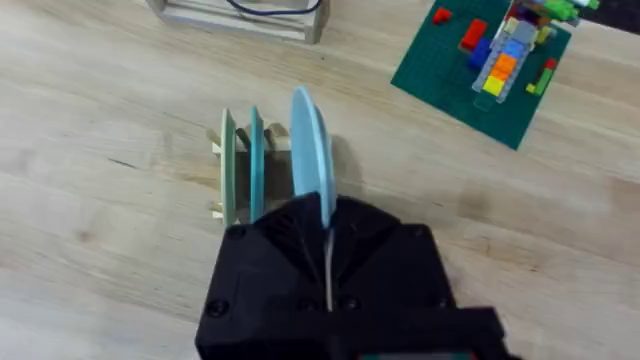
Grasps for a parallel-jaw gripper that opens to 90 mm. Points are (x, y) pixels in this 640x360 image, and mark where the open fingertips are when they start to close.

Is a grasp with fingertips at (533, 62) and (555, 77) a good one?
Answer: Yes

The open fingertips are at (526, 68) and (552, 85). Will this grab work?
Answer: Yes

